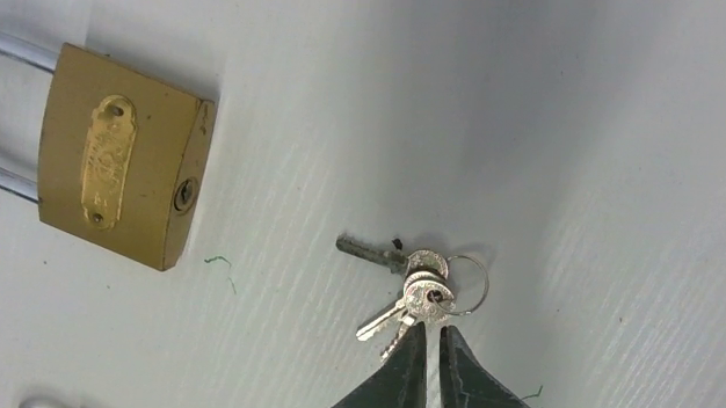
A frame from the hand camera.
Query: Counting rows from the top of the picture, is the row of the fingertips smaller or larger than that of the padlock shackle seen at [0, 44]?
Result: Larger.
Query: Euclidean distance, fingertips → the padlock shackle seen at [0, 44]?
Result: ~7.4 in.
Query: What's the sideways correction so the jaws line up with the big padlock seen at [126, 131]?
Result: Left 4.1 in.
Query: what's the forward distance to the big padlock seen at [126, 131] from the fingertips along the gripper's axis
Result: ~2.6 in.
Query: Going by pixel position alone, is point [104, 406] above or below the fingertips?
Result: Below.
